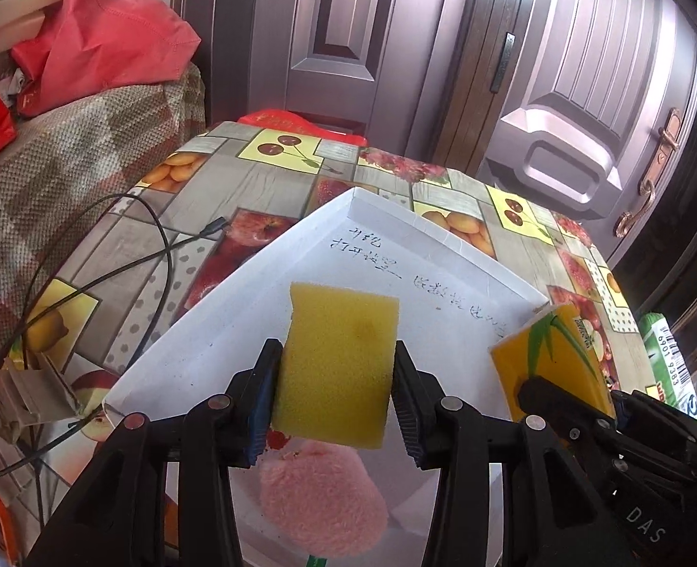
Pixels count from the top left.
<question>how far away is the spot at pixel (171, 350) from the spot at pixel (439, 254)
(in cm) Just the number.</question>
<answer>26.4</answer>
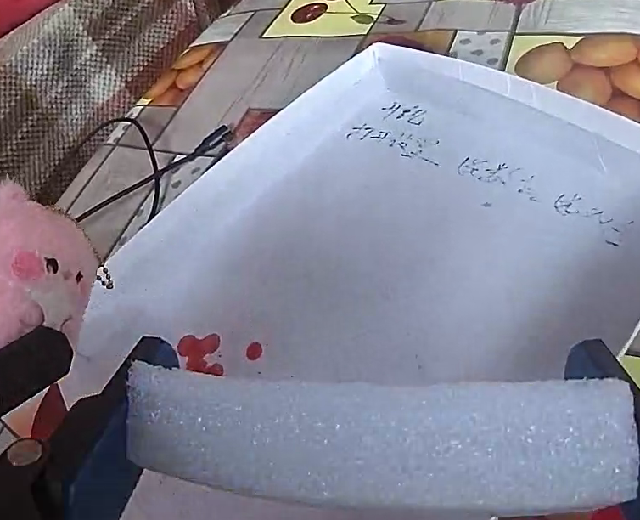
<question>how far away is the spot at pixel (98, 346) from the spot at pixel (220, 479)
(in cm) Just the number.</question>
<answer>26.3</answer>
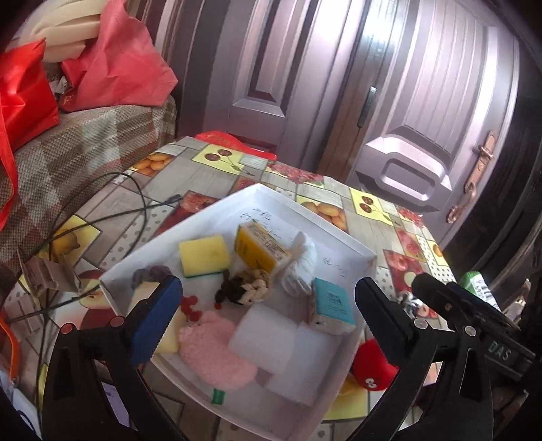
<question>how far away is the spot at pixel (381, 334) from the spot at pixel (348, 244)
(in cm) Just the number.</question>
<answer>27.2</answer>
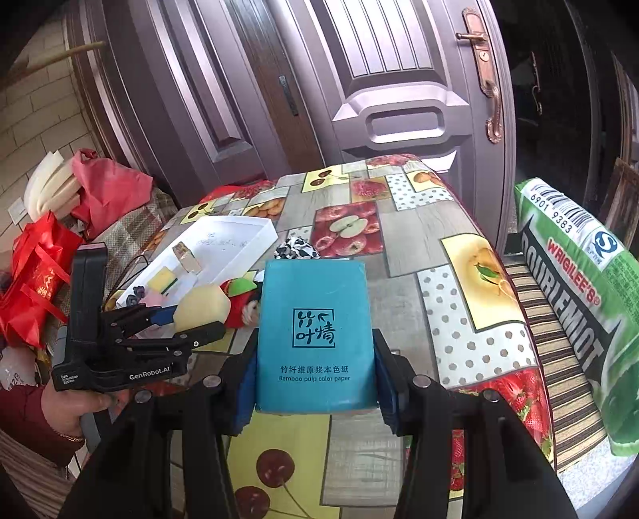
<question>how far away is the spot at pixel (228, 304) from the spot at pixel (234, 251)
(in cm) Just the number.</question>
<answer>25.1</answer>
